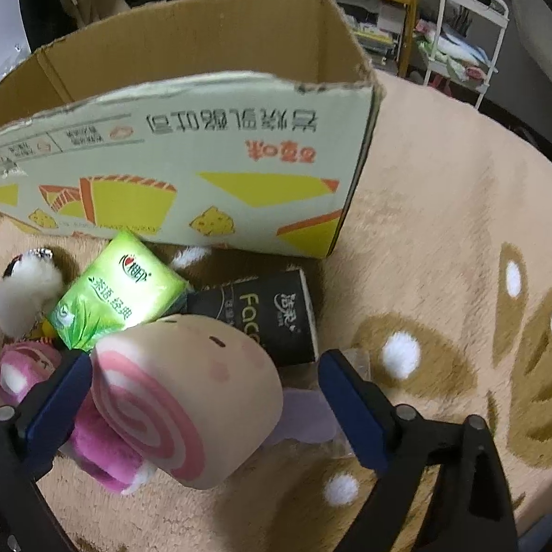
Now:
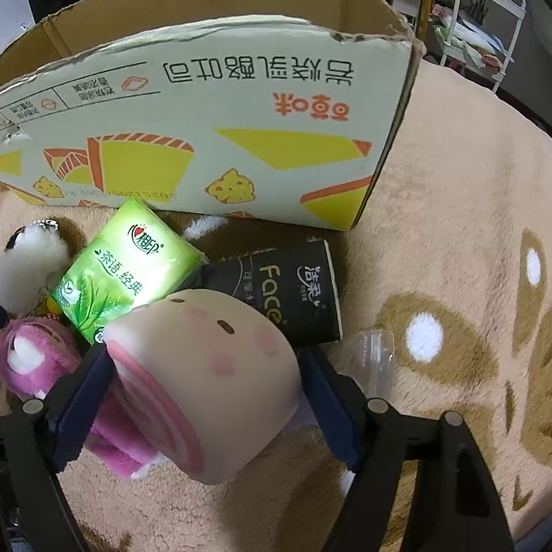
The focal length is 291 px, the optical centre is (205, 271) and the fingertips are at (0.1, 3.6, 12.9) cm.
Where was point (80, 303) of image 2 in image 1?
[74, 326]
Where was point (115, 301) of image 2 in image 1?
[106, 325]
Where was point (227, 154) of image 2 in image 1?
[206, 193]
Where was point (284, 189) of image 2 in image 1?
[261, 223]
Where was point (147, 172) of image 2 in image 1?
[135, 208]
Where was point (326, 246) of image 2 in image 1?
[302, 275]
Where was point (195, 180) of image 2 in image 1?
[179, 216]
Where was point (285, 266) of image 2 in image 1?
[263, 294]
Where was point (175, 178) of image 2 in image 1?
[161, 214]
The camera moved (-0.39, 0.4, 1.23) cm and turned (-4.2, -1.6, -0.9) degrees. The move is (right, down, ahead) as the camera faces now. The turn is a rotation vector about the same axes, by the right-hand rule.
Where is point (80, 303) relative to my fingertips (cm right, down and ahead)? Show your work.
Same point in image 1: (74, 326)
Lens distortion: too large to triangulate
Estimated depth ~ 13.9 cm
Right of the camera ~ -6.4 cm
Down from the camera ~ 1.7 cm
From the fingertips = (right, down, depth) - fingertips = (-6.4, 1.7, 13.9) - (0.1, 3.6, 12.9) = (-6.5, -1.9, 1.0) cm
Between the fingers? no
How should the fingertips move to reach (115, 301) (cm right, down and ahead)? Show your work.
Same point in image 1: (106, 325)
Lens distortion: small
Corrected for the turn = (106, 325) rotated by (4.2, 1.6, 0.9) degrees = (115, 301)
Shift in x = 115 - 115 = 0 px, too small to triangulate
Estimated depth ~ 13.5 cm
Right of the camera ~ -4.3 cm
Down from the camera ~ 1.5 cm
From the fingertips = (right, down, depth) - fingertips = (-4.3, 1.5, 13.5) - (0.1, 3.6, 12.9) = (-4.4, -2.1, 0.6) cm
Between the fingers? no
